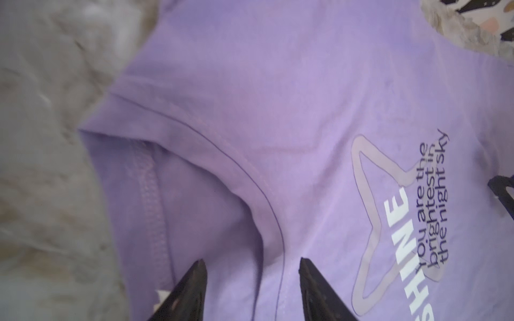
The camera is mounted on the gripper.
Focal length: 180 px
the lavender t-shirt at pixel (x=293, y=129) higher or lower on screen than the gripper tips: higher
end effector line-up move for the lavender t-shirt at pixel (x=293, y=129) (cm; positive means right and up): 3, 5
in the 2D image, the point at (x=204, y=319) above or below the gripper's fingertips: below
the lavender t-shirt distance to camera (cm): 12
